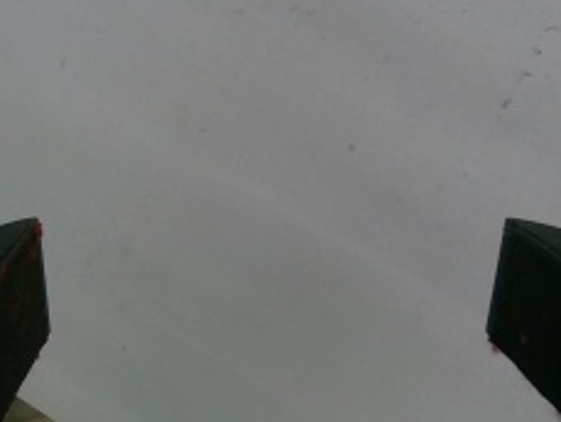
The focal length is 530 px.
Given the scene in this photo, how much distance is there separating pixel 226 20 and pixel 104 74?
2.18 inches

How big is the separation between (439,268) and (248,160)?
86mm

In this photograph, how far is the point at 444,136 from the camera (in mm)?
211

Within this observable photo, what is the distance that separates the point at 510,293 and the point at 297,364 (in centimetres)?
13.8

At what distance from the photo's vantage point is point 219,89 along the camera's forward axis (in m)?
0.21

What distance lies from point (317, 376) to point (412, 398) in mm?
39

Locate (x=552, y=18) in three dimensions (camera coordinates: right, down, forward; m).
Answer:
(0.097, -0.069, 0.204)

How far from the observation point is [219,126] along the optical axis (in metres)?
0.21

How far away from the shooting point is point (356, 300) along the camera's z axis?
0.719ft

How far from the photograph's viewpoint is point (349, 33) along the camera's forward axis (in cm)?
20.9

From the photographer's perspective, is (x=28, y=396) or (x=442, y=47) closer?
(x=442, y=47)

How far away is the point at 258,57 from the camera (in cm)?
21.1

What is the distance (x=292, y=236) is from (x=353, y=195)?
0.03m

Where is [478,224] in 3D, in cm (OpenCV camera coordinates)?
(7.5, 0.5, 21.3)

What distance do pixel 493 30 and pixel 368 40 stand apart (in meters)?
0.04

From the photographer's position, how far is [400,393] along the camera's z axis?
22.2 centimetres

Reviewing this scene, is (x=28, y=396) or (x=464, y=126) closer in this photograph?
(x=464, y=126)

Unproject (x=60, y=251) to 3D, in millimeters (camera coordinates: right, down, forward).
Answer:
(-97, 18, 225)

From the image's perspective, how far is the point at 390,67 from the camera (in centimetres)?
20.9

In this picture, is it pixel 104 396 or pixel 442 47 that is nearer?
pixel 442 47

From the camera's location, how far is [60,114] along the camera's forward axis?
0.716 ft
